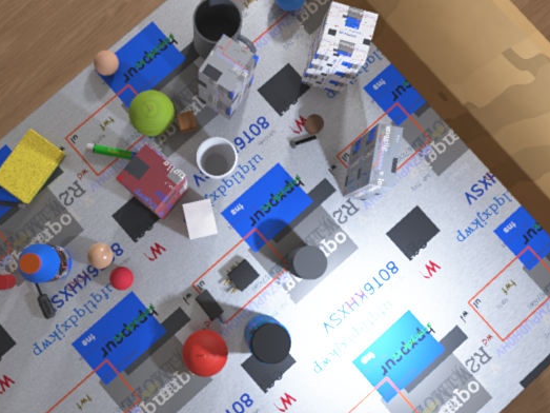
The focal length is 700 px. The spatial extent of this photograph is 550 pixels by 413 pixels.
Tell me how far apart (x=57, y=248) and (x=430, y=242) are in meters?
0.631

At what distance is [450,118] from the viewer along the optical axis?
1492mm

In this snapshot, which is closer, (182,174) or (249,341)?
(182,174)

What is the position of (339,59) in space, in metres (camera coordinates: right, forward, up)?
(0.097, 1.065, 0.222)

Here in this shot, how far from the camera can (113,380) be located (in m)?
1.163

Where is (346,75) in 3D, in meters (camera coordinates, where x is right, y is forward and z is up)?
(0.114, 1.130, 0.210)

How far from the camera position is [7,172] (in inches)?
44.83

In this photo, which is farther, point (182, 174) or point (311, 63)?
point (311, 63)

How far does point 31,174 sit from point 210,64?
36.7 cm

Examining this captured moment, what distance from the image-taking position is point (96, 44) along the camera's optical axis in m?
1.881

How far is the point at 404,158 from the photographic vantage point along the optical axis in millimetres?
1244

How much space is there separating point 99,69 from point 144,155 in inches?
10.53

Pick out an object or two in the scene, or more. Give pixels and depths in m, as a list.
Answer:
- box [373, 162]: 1.040 m
- sponge [28, 166]: 1.143 m
- plug [242, 275]: 1.178 m

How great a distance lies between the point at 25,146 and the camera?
114.5 cm

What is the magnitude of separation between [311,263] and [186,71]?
1.320 feet

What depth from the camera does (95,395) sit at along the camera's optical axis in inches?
45.60

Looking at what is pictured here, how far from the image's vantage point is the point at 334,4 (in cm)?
104.9
